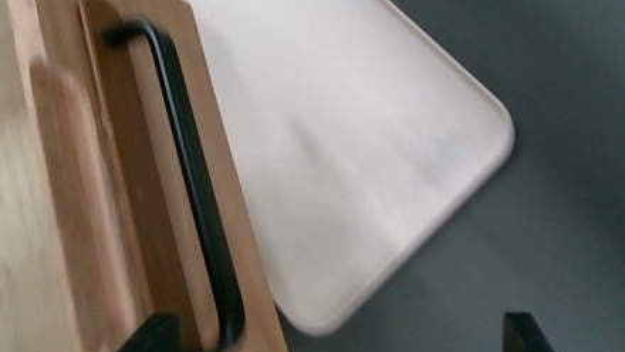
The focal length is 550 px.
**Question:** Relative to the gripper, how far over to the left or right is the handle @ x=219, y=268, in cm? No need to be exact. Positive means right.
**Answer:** -5

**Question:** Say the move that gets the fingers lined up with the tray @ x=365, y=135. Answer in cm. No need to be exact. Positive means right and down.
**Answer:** 0, -1

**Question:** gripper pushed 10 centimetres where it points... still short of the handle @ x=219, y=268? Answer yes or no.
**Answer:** no

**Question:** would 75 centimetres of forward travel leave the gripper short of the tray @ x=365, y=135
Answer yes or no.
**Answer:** no

